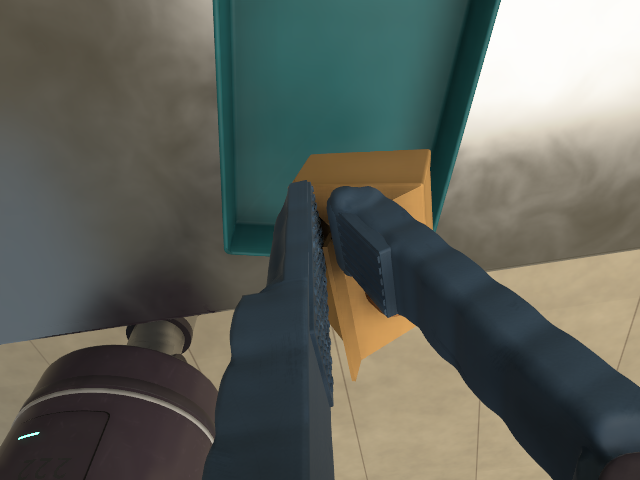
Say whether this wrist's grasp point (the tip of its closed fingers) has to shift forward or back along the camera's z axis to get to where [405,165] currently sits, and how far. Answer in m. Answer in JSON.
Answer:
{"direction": "forward", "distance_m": 0.024}

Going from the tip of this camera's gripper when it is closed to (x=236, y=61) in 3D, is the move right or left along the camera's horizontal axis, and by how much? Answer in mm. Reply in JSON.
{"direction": "left", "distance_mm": 63}

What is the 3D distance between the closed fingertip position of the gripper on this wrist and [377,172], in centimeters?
4.4

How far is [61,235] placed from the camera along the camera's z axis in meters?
0.433

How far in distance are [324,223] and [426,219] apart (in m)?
0.060

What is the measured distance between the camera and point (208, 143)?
0.383 metres

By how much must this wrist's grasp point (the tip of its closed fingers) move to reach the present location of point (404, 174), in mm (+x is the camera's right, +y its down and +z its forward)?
(42, -20, 17)

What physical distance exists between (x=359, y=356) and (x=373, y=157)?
0.351 ft

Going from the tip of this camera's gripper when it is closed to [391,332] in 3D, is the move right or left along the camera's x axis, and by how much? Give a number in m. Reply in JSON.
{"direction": "right", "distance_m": 0.040}

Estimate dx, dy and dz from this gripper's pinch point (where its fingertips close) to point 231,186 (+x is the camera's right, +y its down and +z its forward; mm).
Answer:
(-75, -34, 180)

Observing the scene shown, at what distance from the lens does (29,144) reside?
37.9cm

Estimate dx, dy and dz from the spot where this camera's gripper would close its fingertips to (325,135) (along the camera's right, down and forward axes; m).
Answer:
(0.005, -0.076, 0.174)

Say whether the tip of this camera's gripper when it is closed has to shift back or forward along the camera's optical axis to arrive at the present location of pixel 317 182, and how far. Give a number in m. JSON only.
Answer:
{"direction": "forward", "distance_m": 0.027}

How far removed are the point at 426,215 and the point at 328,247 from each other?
69 millimetres

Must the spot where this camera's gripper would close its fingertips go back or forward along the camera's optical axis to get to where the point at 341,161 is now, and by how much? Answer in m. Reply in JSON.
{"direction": "forward", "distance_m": 0.041}

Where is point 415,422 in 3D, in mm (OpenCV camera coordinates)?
(466, 890, 2183)

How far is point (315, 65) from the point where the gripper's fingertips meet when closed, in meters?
0.186

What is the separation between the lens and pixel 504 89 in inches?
14.27

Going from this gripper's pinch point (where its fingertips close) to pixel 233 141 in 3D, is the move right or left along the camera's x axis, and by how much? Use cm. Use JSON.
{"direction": "left", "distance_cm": 7.2}

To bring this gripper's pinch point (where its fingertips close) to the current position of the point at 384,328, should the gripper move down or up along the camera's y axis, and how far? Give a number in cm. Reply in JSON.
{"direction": "down", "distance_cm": 6.0}
